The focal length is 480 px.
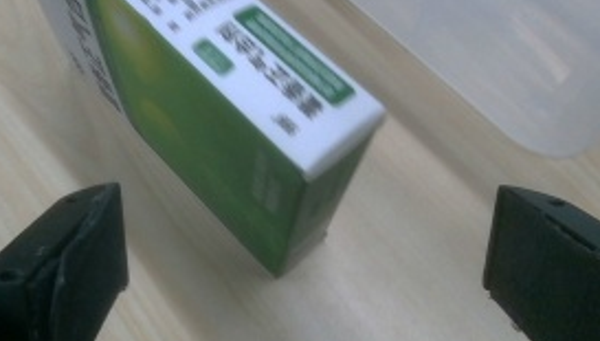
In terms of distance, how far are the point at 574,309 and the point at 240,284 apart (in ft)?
0.415

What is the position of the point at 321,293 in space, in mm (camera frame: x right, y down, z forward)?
(8, 48, 187)

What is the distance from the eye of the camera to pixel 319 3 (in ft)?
0.836

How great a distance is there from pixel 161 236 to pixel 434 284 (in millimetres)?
111

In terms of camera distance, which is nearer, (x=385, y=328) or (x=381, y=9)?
(x=385, y=328)

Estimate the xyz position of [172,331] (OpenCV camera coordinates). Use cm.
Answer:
(-4.7, 5.9, 17.3)

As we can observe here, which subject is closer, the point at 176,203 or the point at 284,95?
the point at 284,95

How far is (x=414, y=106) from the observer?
0.765 ft

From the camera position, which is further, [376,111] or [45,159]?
[45,159]

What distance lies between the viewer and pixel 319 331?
18.1 centimetres

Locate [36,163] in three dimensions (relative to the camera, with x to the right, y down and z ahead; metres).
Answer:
(-0.112, -0.003, 0.194)

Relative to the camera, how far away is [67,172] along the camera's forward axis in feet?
0.636

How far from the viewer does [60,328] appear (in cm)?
6.6

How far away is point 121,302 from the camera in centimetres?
17.4

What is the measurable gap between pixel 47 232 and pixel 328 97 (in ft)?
0.215

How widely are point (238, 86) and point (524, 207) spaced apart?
64 millimetres

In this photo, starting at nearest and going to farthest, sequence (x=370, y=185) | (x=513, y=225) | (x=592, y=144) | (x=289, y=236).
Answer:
(x=513, y=225)
(x=289, y=236)
(x=370, y=185)
(x=592, y=144)

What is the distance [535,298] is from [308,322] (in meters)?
0.107

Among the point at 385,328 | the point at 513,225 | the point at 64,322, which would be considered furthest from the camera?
the point at 385,328

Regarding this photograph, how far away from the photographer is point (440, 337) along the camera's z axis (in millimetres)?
186

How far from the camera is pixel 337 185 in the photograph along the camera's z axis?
131 millimetres

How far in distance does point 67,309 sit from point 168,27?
0.072 metres

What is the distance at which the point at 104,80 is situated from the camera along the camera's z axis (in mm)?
180
